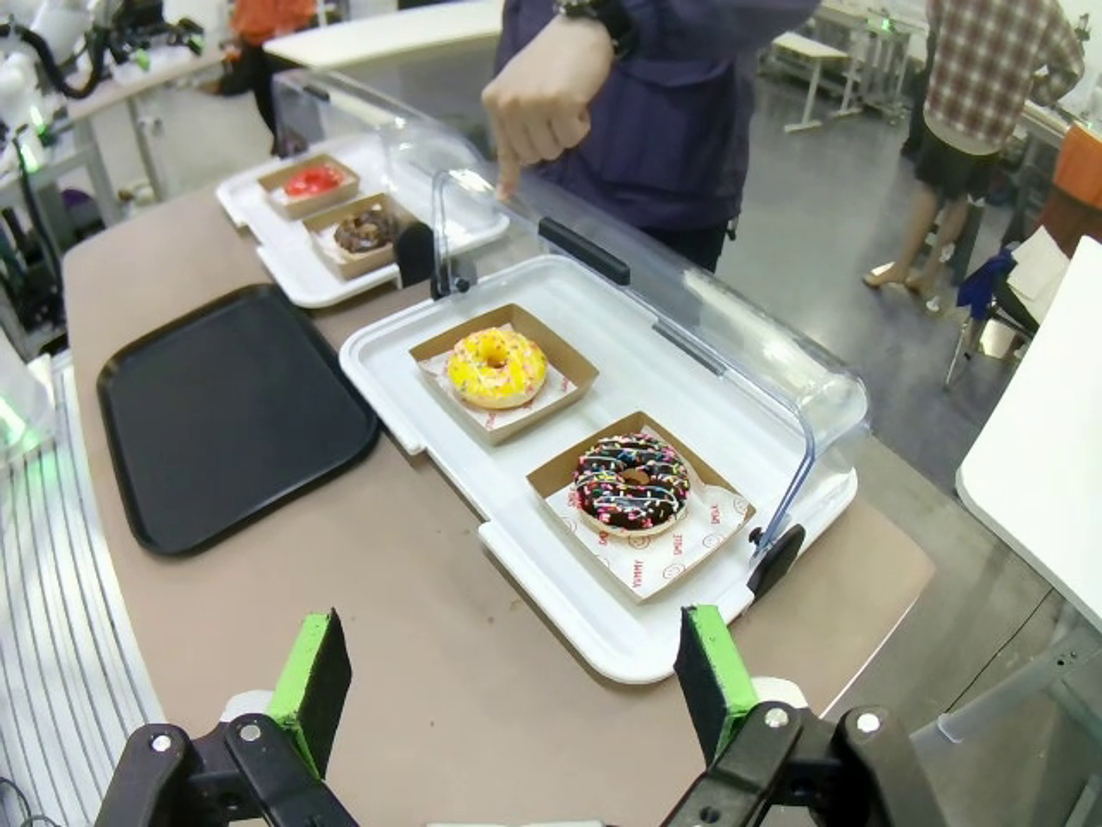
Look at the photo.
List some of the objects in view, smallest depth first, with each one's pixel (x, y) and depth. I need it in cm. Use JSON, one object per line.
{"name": "clear plastic cover", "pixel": [817, 409], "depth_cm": 36.4}
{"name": "white tray", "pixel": [624, 640], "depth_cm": 43.0}
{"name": "brown cardboard box", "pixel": [643, 567], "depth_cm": 46.5}
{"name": "chocolate sprinkle donut", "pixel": [627, 483], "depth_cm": 49.8}
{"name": "white table", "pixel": [1032, 474], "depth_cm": 55.2}
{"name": "black tray", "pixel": [217, 417], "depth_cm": 57.5}
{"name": "yellow donut", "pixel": [495, 367], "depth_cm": 60.6}
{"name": "clear plastic cover", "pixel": [408, 147], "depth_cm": 63.7}
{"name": "brown cardboard box", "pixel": [346, 266], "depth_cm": 71.4}
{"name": "chocolate sprinkle donut", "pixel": [374, 228], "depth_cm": 76.1}
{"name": "white tray", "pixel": [286, 250], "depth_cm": 77.5}
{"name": "brown cardboard box", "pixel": [298, 209], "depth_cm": 82.3}
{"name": "red donut", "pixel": [321, 180], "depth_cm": 84.9}
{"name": "white table", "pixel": [451, 24], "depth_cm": 146.7}

